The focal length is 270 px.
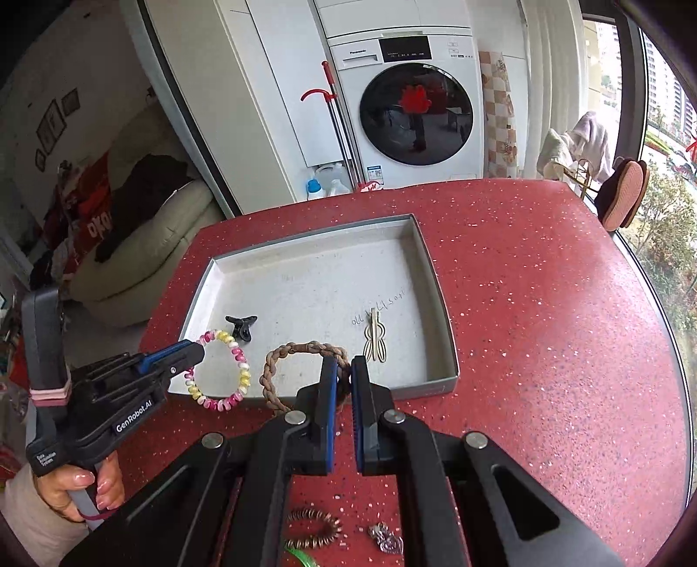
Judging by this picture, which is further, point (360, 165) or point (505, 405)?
point (360, 165)

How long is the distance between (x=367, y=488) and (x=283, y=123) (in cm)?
124.7

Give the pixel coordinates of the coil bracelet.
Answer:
(243, 370)

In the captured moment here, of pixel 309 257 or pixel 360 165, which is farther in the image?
pixel 360 165

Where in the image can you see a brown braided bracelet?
[296,350]

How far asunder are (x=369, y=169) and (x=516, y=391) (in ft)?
3.911

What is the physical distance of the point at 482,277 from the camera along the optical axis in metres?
0.271

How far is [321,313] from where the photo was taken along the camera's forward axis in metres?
0.292

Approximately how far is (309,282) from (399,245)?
12.1 cm

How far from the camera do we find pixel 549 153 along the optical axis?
52.4 centimetres

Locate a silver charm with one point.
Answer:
(386, 541)

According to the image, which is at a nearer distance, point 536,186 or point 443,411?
point 443,411

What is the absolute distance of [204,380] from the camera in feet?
0.901

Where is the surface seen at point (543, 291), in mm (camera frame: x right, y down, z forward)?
(226, -7, 237)

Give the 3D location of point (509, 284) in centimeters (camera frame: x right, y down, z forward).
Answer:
(18.7, -1.6, 25.6)

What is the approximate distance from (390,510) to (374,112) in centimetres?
123.1

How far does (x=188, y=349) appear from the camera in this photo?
190 millimetres

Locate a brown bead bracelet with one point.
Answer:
(312, 531)

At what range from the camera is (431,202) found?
37.6cm

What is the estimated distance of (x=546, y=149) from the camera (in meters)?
0.557

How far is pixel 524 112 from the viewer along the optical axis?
0.850 metres
